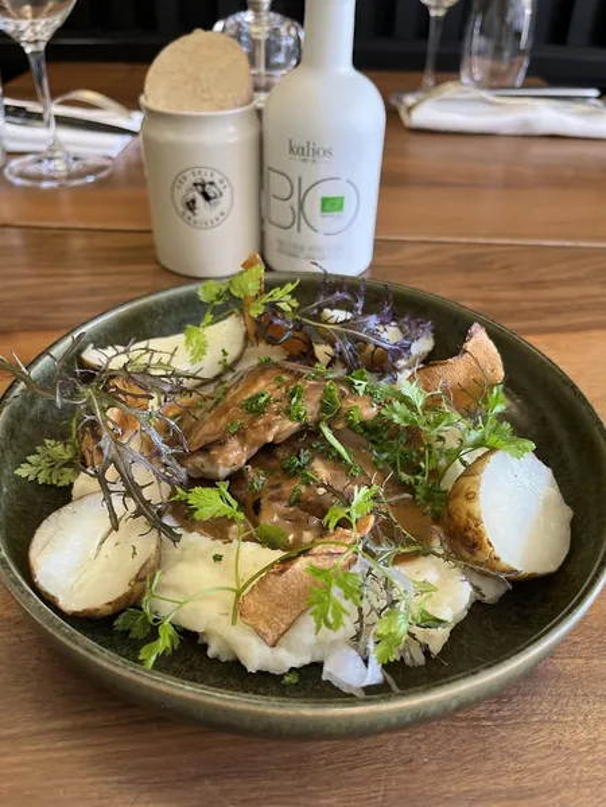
Seen from the camera, the meat slice at (257, 418) lies at a depth of 0.508 m.
The white ceramic jar at (204, 187) is at a depth of 0.700 m.
Out of the mashed potato at (302, 635) and the cork lid at (199, 74), the one further from the camera is the cork lid.
Of the roasted potato slice at (508, 517) and the potato wedge at (178, 351), the shallower in depth is the roasted potato slice.
From the look of it, the spot at (264, 467) is 0.513 m from the camera.
Comparing the spot at (7, 141) with the spot at (140, 599), the object at greater depth is the spot at (7, 141).
From where the picture was taken, the spot at (307, 124) is about 0.659 m away.
